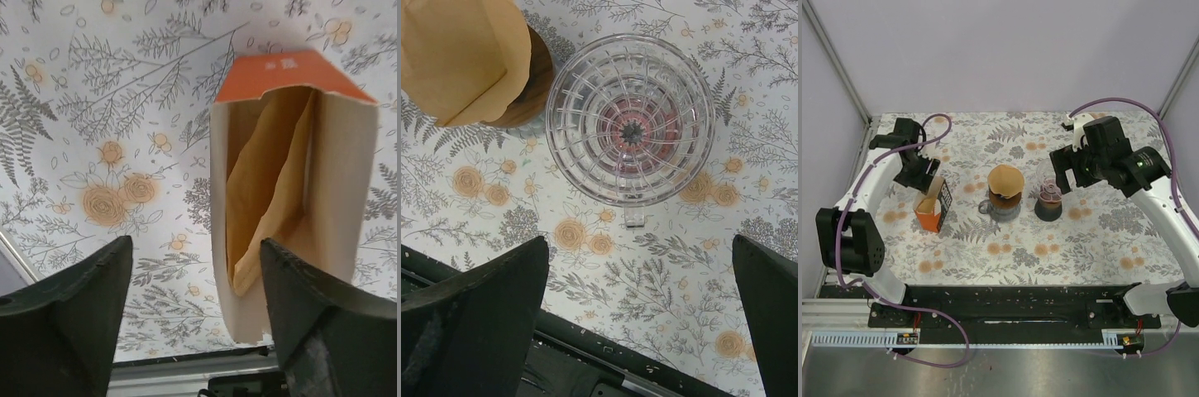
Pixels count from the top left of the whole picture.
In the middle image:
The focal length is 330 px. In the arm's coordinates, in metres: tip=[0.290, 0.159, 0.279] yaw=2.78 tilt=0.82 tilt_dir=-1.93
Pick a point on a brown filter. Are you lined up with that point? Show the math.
Brown filter: at (453, 58)
Spot straight below the gripper: (644, 205)
Error right in the image: about -0.147 m
Error up in the image: about 0.128 m
Image right, in the arm's axes = (cos(yaw), sin(yaw)) = (cos(2.78), sin(2.78)) = (-0.935, 0.354)
Image up, in the arm's axes = (-sin(yaw), cos(yaw)) = (-0.354, -0.935)
Move = error right * image right + error up * image up = -0.147 * (-0.935, 0.354) + 0.128 * (-0.354, -0.935) = (0.092, -0.172) m
New position = tip + move = (0.290, 0.159) + (0.092, -0.172) = (0.382, -0.013) m
Distance to move = sqrt(0.092^2 + (-0.172)^2) = 0.195 m
Lined up (within 0.02 m)? 0.195 >= 0.02, so no
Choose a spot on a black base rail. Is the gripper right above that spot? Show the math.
Black base rail: at (581, 364)
Spot straight below the gripper: (644, 205)
Error right in the image: about -0.087 m
Error up in the image: about -0.216 m
Image right, in the arm's axes = (cos(yaw), sin(yaw)) = (cos(2.78), sin(2.78)) = (-0.935, 0.354)
Image up, in the arm's axes = (-sin(yaw), cos(yaw)) = (-0.354, -0.935)
Move = error right * image right + error up * image up = -0.087 * (-0.935, 0.354) + (-0.216) * (-0.354, -0.935) = (0.158, 0.171) m
New position = tip + move = (0.290, 0.159) + (0.158, 0.171) = (0.448, 0.330) m
Distance to move = sqrt(0.158^2 + 0.171^2) = 0.233 m
Lined up (within 0.02 m)? 0.233 >= 0.02, so no
